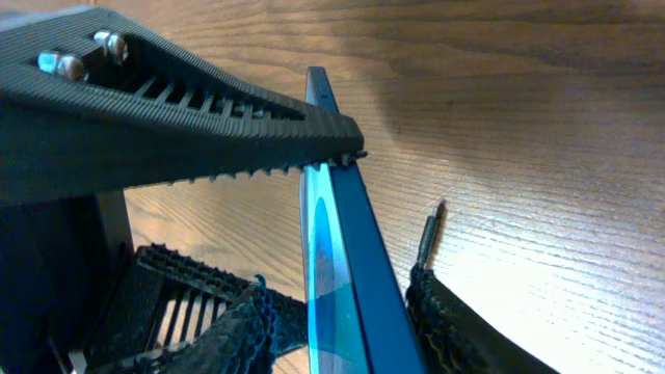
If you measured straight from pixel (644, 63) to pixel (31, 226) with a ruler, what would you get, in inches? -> 8.8
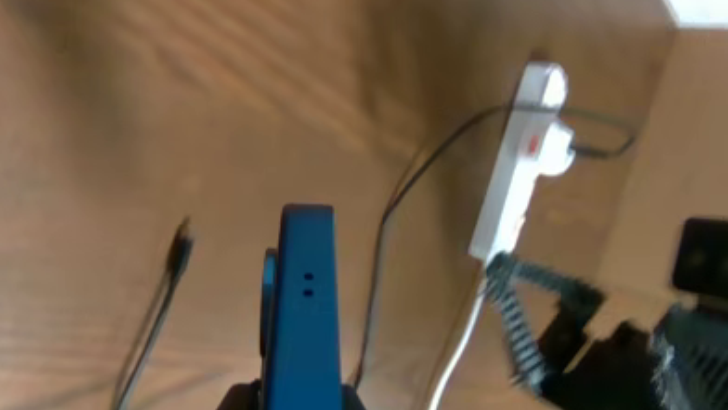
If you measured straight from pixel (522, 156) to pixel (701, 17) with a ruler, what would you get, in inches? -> 20.7
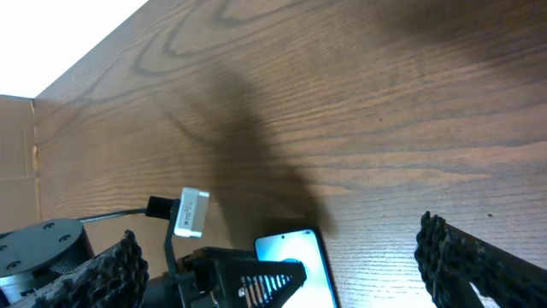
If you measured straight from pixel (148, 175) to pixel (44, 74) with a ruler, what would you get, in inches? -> 17.5
